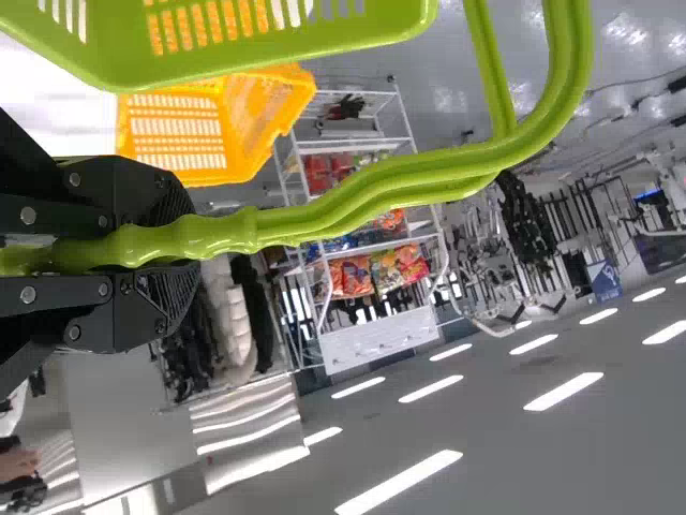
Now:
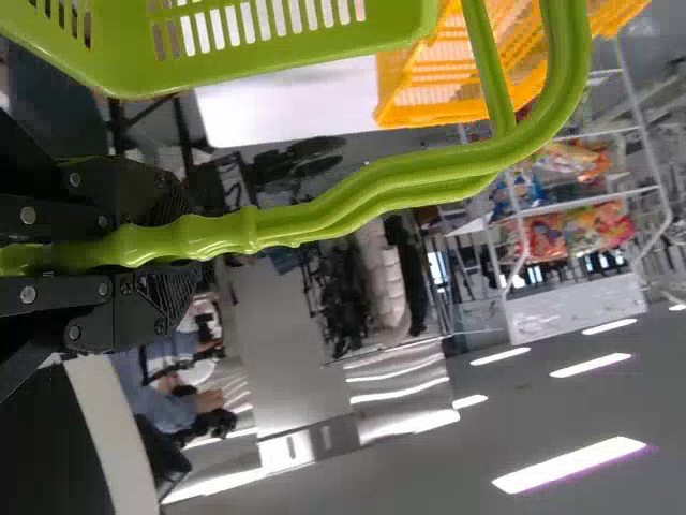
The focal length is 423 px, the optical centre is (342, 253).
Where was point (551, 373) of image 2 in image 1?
[400, 400]
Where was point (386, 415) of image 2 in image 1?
[236, 459]
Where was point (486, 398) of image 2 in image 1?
[338, 431]
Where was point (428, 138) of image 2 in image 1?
[270, 183]
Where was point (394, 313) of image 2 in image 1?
[240, 351]
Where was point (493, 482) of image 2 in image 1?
[336, 510]
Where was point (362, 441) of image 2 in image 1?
[210, 490]
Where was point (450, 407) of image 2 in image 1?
[301, 444]
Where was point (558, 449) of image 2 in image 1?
[396, 469]
